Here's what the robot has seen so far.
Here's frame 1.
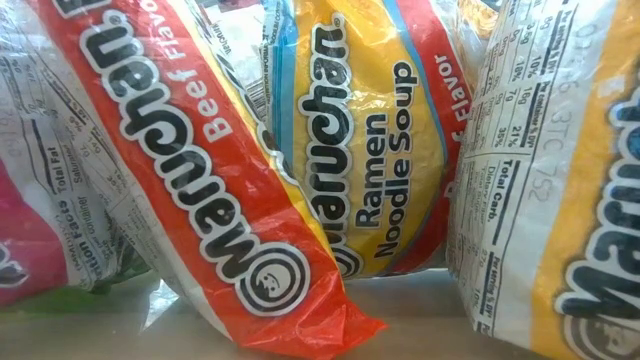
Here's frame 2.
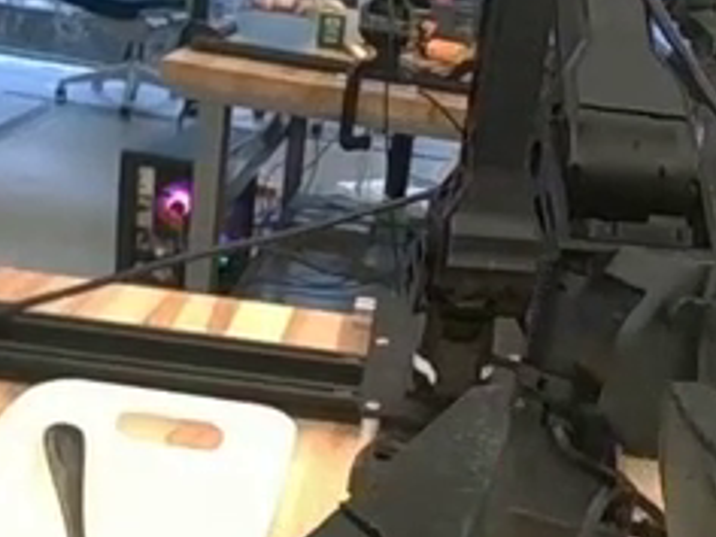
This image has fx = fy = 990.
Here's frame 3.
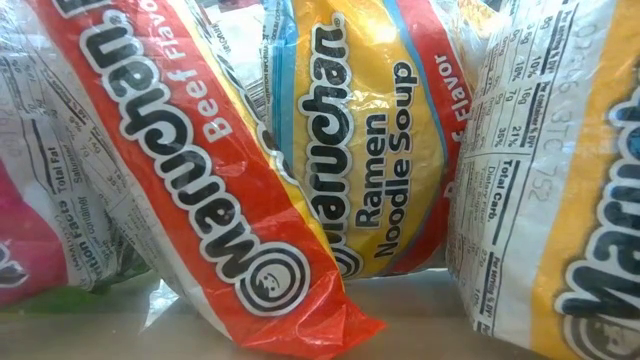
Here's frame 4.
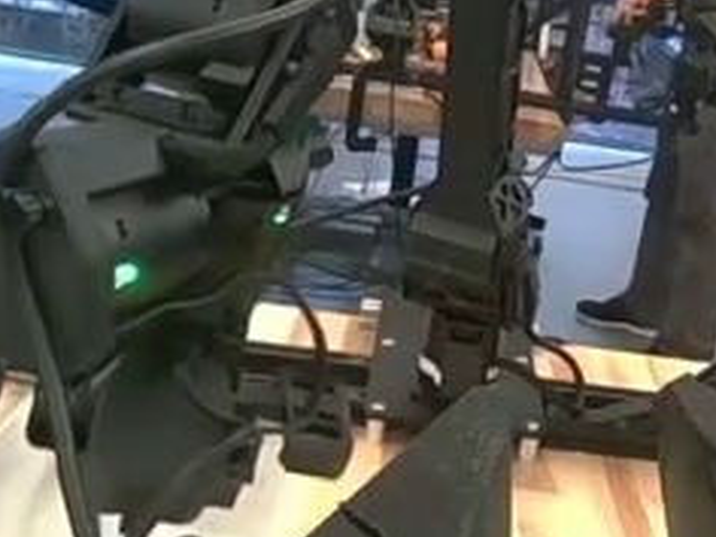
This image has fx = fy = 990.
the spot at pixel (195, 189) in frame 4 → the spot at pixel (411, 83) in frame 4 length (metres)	1.5
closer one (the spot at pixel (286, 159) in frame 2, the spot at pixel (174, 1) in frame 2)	spot at pixel (286, 159) in frame 2
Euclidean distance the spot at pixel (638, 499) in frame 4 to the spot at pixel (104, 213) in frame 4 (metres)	0.4
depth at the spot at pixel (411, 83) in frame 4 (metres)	1.8
